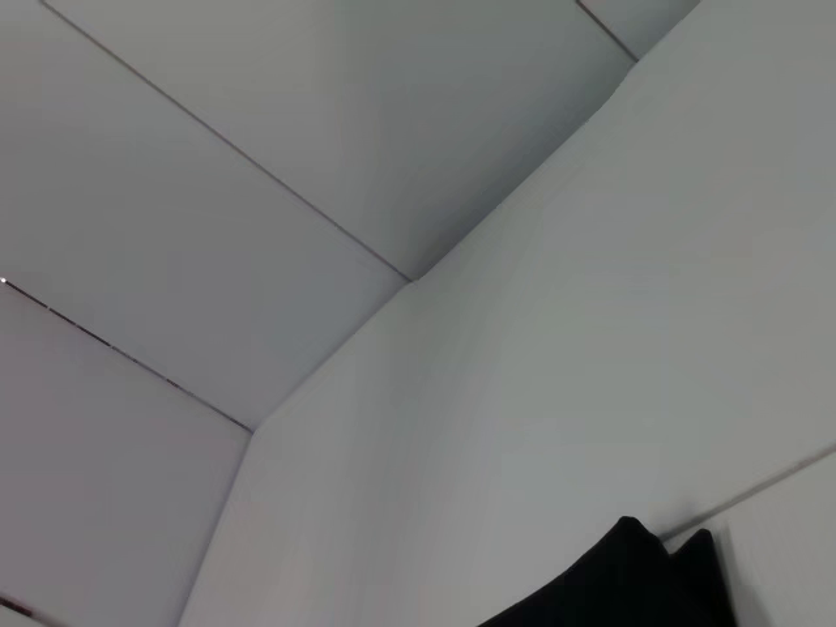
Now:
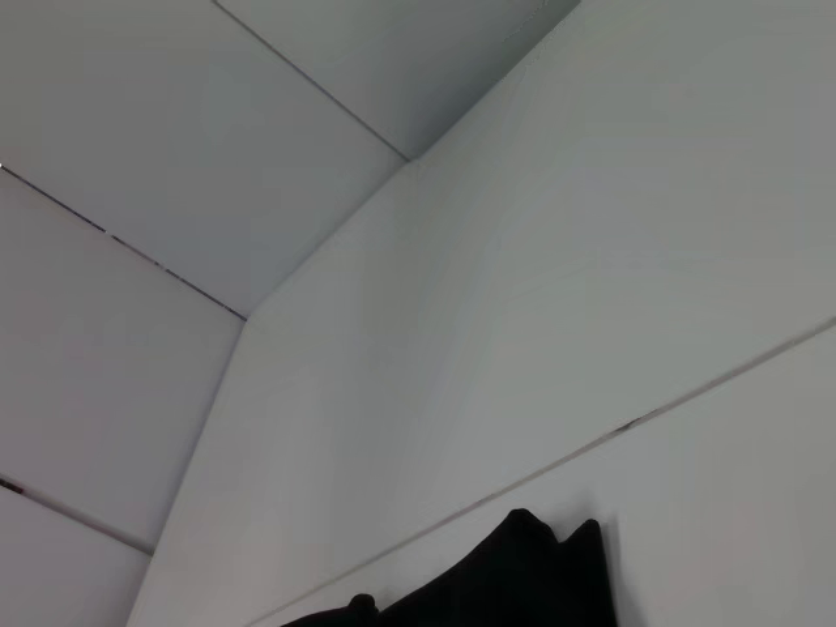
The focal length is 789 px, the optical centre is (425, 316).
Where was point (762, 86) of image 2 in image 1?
[733, 236]
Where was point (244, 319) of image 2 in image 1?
[251, 432]
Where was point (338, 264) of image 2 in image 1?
[342, 380]
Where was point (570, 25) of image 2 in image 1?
[559, 161]
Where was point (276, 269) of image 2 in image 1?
[281, 382]
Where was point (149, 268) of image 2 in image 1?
[158, 382]
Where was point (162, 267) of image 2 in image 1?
[170, 381]
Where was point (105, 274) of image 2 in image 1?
[115, 390]
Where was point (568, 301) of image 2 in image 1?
[562, 432]
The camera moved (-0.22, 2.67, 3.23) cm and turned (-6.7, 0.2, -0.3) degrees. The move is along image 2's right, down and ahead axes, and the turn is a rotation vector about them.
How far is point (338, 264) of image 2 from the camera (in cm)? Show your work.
In image 1: (342, 380)
Lens distortion: small
With the camera's turn undone = (342, 380) rotated by (6.7, -0.2, 0.3) degrees = (339, 287)
Shift in y = 287 - 264 = 23 px
Pixels from centre = 287 - 316 = -29 px
Depth = (focal length * move down - pixels from centre * move ahead) / shift = (789 * 2.67 - (-29) * 3.23) / 23 = (2106.63 - (-93.67)) / 23 = 2200.3 / 23 = 95.7 cm
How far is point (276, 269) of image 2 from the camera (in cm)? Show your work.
In image 1: (281, 382)
Lens distortion: small
With the camera's turn undone = (281, 382) rotated by (6.7, -0.2, 0.3) degrees = (278, 289)
Shift in y = 289 - 269 = 20 px
Pixels from centre = 289 - 316 = -27 px
Depth = (focal length * move down - pixels from centre * move ahead) / shift = (789 * 2.67 - (-27) * 3.23) / 20 = (2106.63 - (-87.21)) / 20 = 2193.84 / 20 = 109.7 cm
